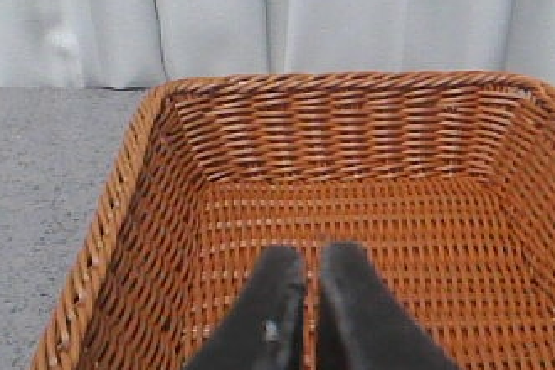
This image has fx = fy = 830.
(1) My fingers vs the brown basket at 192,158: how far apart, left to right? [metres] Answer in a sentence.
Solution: The lateral move that lines the hand up with the brown basket at 192,158 is 0.062 metres left.
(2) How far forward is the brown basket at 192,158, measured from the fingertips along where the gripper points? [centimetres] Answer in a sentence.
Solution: Ignoring sideways offset, the brown basket at 192,158 is ahead of the fingertips along the gripper's axis by 34.3 centimetres.
